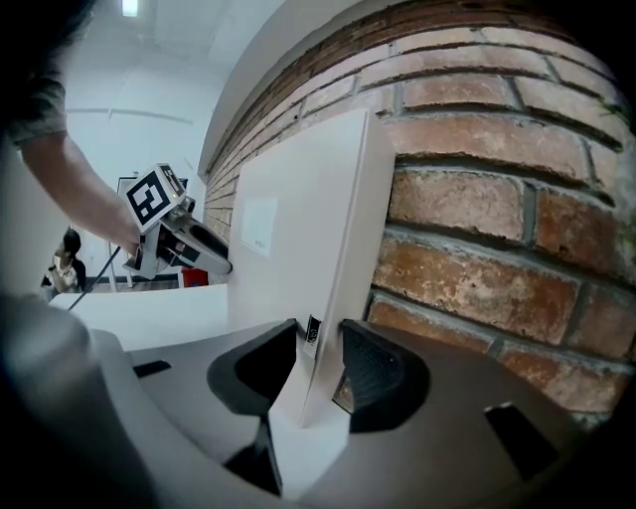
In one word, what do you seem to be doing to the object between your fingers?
Gripping
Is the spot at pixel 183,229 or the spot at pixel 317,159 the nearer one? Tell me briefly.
That would be the spot at pixel 317,159.
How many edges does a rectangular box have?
12 edges
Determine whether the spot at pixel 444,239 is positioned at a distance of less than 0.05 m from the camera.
nope
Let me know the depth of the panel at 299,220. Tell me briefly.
The depth is 0.120 m.
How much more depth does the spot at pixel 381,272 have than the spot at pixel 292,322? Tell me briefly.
Approximately 0.029 m.
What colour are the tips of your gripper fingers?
The fingertips are black.
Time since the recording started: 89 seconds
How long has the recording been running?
89 seconds
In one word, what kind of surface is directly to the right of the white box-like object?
Brick
